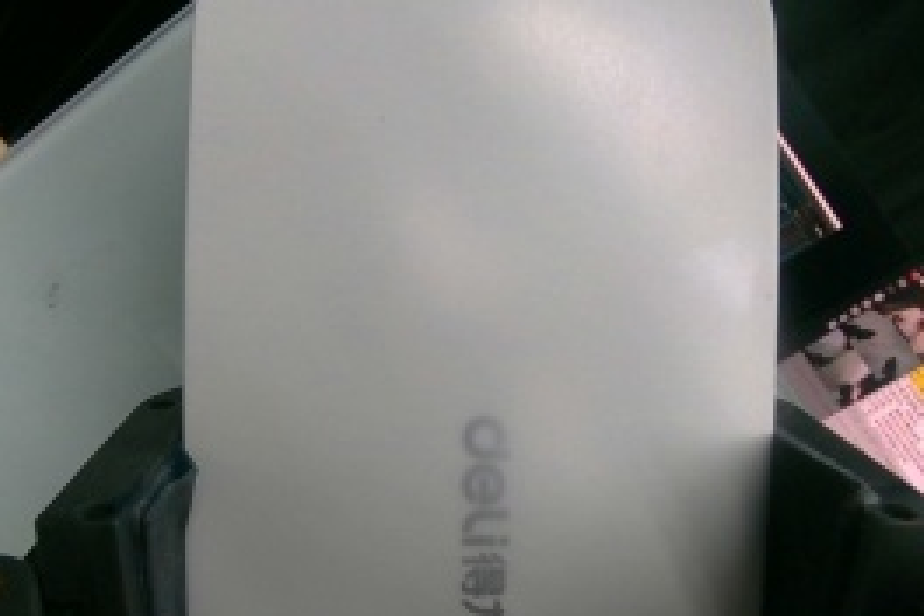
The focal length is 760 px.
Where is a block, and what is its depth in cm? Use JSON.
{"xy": [481, 397], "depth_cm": 8.0}
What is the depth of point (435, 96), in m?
0.079
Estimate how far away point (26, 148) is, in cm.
11.1
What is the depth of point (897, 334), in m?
1.074
